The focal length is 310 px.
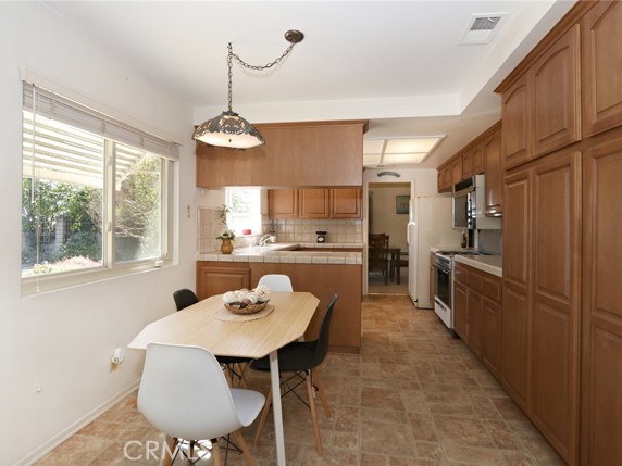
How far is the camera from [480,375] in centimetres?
256

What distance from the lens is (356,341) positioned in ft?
9.77

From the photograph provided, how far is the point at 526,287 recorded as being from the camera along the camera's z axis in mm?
1865

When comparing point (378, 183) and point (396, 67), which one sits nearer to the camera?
point (396, 67)

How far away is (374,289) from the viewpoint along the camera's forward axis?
611 centimetres

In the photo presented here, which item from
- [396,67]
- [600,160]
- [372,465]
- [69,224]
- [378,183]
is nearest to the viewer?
[600,160]

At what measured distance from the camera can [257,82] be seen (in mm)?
2550

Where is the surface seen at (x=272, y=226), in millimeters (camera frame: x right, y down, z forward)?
(-710, -122, 5659)

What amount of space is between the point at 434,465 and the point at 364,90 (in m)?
2.71

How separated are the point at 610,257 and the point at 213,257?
296cm

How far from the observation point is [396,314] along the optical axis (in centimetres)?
437

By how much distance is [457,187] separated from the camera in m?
4.02

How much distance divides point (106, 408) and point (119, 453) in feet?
1.74

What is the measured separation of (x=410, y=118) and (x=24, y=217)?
9.61 feet

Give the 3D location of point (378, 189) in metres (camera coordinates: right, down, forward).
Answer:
(1.96, -1.25, 8.77)

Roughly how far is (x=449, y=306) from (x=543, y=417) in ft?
5.97

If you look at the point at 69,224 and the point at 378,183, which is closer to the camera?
the point at 69,224

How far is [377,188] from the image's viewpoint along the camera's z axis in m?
8.73

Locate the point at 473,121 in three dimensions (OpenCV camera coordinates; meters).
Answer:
(1.59, -1.09, 2.97)

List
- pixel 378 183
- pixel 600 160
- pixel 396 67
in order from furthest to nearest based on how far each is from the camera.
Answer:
1. pixel 378 183
2. pixel 396 67
3. pixel 600 160

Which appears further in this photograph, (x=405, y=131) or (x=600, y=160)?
(x=405, y=131)

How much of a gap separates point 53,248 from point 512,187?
291cm

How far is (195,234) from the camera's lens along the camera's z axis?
317cm
